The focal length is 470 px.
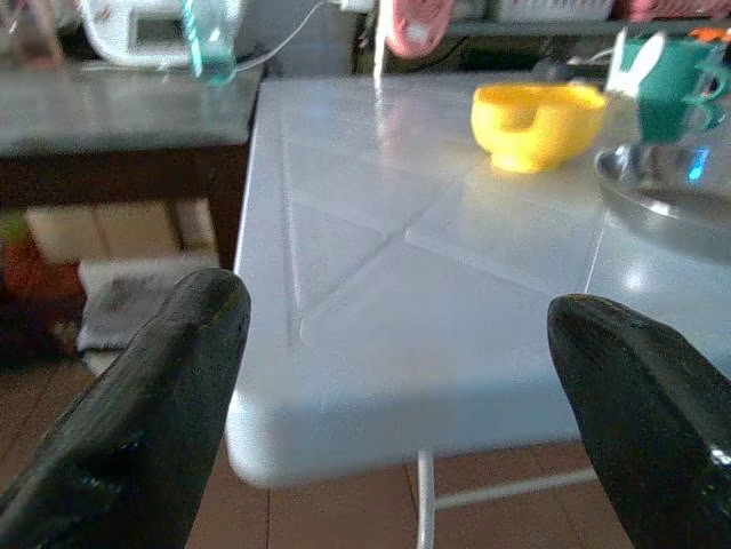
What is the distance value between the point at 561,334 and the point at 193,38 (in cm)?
77.9

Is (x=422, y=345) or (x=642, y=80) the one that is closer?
(x=422, y=345)

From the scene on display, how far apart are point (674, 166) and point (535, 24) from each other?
0.62 meters

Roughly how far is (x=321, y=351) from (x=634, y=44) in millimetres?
389

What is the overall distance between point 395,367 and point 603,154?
25.2cm

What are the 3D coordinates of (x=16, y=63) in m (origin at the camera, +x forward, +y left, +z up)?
(0.907, 0.693, 0.411)

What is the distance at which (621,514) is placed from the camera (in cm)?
7.6

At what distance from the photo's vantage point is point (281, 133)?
507 mm

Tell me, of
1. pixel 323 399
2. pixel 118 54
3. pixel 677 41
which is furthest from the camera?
pixel 118 54

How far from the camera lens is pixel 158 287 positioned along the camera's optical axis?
104.4 cm

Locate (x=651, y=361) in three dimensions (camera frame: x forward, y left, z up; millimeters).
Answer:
(71, -43, -14)

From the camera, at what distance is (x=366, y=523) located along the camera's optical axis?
870 millimetres

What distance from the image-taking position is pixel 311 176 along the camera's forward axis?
0.39 metres

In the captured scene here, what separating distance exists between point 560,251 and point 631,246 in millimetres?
46

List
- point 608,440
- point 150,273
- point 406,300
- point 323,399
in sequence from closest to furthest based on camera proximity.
point 608,440 < point 323,399 < point 406,300 < point 150,273

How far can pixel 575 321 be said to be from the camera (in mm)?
93

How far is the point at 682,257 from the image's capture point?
270 mm

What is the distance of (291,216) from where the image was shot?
12.53 inches

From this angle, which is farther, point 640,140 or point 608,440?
point 640,140

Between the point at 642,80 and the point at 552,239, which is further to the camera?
the point at 642,80

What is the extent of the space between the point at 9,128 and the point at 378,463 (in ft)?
2.09

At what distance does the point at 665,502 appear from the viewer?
6.6 centimetres

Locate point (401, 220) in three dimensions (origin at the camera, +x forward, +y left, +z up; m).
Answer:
(0.313, -0.021, 0.036)
